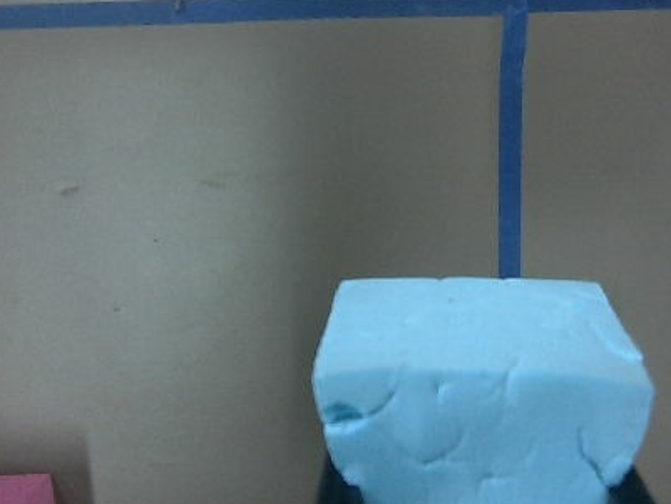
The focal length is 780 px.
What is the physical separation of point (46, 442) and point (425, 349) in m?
0.273

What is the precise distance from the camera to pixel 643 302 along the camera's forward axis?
34.0 centimetres

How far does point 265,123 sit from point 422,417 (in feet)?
0.701

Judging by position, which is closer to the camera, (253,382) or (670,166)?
(670,166)

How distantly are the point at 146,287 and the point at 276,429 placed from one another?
87 mm

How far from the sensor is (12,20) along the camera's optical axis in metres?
0.330

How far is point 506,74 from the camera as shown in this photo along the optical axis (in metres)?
0.322

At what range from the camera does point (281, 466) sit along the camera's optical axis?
365 mm

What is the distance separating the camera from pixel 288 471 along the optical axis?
0.366m

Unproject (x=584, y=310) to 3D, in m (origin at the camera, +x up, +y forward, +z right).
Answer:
(-0.013, 0.163, 0.053)

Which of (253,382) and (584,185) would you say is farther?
(253,382)

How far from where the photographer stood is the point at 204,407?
36.1 centimetres

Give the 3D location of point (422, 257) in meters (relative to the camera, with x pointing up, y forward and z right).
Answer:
(-0.002, 0.341, 0.038)

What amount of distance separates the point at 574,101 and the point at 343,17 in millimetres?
105

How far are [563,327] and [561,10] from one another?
204 mm

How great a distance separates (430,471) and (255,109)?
220 millimetres

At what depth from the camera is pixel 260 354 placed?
35.5 cm

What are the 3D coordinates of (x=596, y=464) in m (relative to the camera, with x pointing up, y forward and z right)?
(-0.038, 0.138, 0.047)

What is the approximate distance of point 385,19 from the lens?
32.1 cm

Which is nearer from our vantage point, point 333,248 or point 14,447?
point 333,248

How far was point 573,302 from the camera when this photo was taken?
0.167 m
